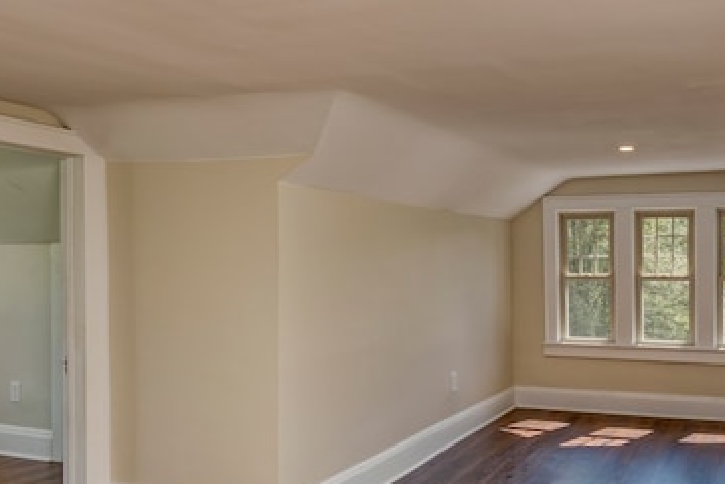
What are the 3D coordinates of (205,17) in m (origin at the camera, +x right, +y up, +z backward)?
(-0.47, 0.69, -2.44)

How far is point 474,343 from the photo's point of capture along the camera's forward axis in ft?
19.6

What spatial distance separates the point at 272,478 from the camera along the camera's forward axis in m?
3.81

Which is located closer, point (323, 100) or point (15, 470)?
point (323, 100)

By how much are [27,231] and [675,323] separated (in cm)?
513

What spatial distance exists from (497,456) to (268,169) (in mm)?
2650

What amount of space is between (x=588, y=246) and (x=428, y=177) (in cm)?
249

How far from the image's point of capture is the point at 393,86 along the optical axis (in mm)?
3300

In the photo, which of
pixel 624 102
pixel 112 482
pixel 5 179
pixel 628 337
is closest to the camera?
pixel 624 102

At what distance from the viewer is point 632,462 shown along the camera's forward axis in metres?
4.82

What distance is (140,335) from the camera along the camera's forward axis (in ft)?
14.0

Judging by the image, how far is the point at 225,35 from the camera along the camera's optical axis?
2628 mm

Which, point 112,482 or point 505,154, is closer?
point 112,482

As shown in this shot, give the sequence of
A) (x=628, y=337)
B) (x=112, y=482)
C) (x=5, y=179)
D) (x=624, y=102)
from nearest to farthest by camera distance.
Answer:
1. (x=624, y=102)
2. (x=112, y=482)
3. (x=5, y=179)
4. (x=628, y=337)

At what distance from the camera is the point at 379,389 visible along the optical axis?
4.62m

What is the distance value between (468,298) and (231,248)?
246cm

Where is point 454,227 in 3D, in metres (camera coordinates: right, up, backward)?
(0.72, 0.11, -5.68)

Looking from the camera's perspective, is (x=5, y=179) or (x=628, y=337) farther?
(x=628, y=337)

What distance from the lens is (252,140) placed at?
384 cm

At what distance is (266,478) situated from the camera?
12.6ft

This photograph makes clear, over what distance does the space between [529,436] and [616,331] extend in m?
1.41

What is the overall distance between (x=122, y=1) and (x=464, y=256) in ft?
12.8

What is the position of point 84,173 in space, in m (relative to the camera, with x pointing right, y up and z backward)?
(-1.45, 0.36, -4.26)
